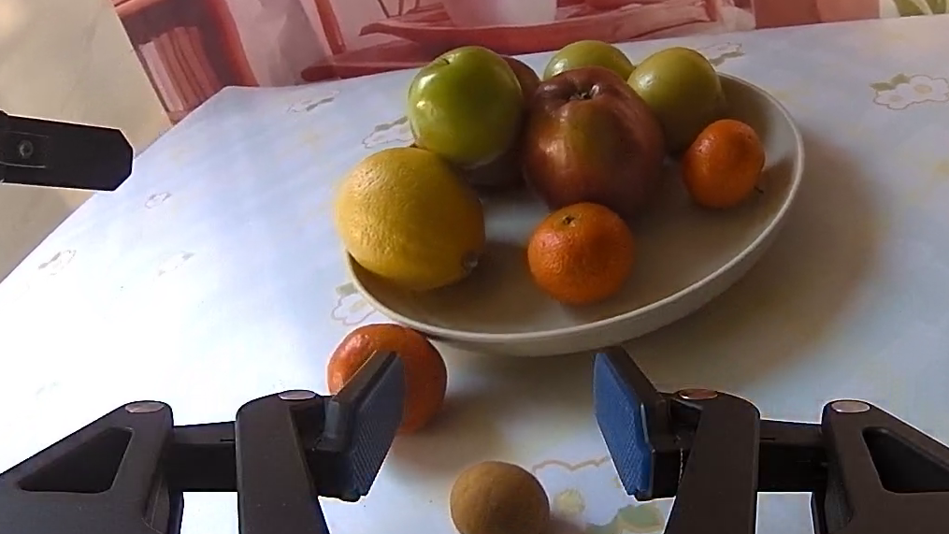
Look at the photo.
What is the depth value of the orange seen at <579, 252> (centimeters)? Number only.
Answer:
23.6
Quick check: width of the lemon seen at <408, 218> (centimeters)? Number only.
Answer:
5.1
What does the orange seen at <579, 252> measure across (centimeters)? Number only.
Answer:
3.7
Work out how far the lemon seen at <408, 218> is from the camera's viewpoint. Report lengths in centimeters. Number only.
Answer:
25.7
